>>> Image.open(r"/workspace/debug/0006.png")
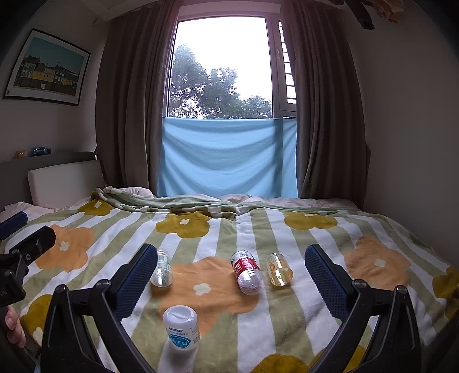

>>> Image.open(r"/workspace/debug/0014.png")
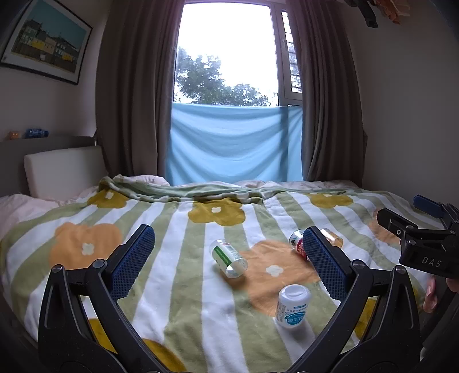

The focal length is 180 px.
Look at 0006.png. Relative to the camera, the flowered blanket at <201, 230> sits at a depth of 71.6 cm.
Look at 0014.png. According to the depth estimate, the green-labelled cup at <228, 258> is 39.2 cm from the camera.
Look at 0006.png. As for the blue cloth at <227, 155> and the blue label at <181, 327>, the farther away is the blue cloth.
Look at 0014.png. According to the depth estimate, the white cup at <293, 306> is 22.8 cm from the camera.
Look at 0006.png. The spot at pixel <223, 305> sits 34.1 cm from the camera.
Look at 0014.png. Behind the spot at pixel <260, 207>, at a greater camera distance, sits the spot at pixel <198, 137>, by 50.4 cm.
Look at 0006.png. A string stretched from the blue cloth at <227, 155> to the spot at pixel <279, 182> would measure 45.9 cm.
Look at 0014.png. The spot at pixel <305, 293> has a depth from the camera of 24.5 cm.
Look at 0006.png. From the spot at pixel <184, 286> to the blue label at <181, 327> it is 19.4 cm.
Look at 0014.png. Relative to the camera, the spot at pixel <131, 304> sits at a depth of 25.8 cm.
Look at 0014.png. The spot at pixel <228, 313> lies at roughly 27.6 cm from the camera.
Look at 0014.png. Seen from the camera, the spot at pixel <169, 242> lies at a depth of 52.4 cm.
